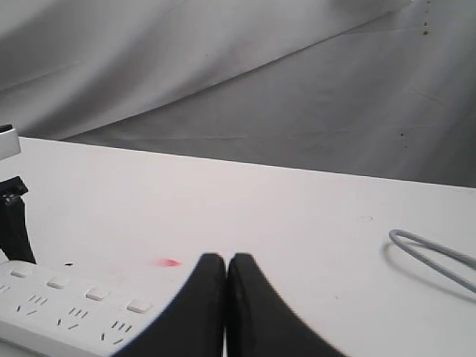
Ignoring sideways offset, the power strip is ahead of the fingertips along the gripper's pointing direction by 20 cm.
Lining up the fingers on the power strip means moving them 11 cm left and 16 cm down.
